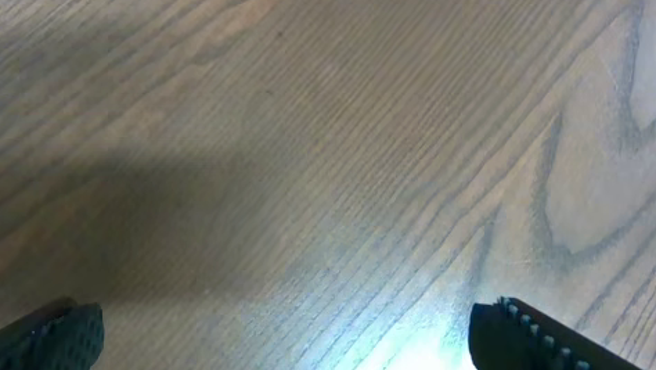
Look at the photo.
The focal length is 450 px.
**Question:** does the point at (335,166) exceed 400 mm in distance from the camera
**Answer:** No.

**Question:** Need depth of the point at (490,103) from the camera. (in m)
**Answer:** About 0.280 m.

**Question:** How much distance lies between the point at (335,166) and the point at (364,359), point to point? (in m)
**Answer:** About 0.103 m.

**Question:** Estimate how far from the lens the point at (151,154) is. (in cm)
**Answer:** About 24.3 cm.

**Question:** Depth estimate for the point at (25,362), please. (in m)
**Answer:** About 0.068 m.

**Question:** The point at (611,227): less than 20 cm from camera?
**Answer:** No.

